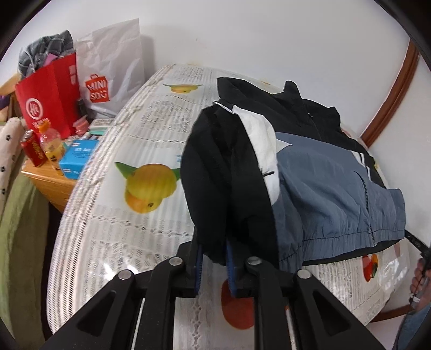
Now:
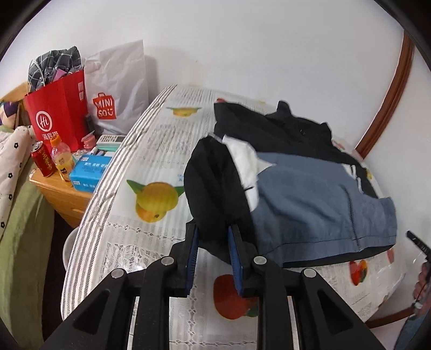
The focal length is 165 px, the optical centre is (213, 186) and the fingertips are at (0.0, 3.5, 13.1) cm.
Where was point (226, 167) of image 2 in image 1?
[236, 143]
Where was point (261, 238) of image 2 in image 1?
[282, 235]
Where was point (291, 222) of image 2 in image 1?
[313, 213]
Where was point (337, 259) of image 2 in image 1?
[354, 254]
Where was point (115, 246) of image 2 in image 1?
[100, 244]
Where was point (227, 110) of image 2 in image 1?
[231, 86]
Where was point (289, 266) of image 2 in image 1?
[308, 264]
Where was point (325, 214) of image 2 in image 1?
[346, 204]
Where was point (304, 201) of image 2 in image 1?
[325, 189]
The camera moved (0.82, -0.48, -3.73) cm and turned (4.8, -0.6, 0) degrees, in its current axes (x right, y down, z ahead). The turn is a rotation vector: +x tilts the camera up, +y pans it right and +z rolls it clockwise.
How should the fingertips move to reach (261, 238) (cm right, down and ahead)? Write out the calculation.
Same point in image 1: (282, 235)
Lens distortion: small
With the camera's turn undone = (282, 235) rotated by (-4.8, 0.6, 0) degrees = (286, 251)
Parallax in x = 286 - 261 = 25 px
Pixels from centre = 286 - 213 = 73 px
Depth = (focal length * move right - pixels from centre * move ahead) / parallax = (165 * 0.82 - 73 * (-3.73)) / 25 = (135.3 - (-272.29)) / 25 = 407.59 / 25 = 16.3 cm
Right of the camera: about 5.1 cm
Down from the camera: about 5.5 cm
Offset = (right, down, depth) - fingertips = (5.1, 5.5, 16.3) - (0.0, 3.5, 13.1) = (5.1, 2.0, 3.2) cm
Would closing now pinch that exact spot? no
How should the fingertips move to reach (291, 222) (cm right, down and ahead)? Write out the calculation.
Same point in image 1: (313, 213)
Lens distortion: too large to triangulate
Estimated depth: about 17.9 cm
Right of the camera: about 9.4 cm
Down from the camera: about 4.3 cm
Offset = (right, down, depth) - fingertips = (9.4, 4.3, 17.9) - (0.0, 3.5, 13.1) = (9.4, 0.8, 4.8) cm
Would closing now pinch that exact spot? no
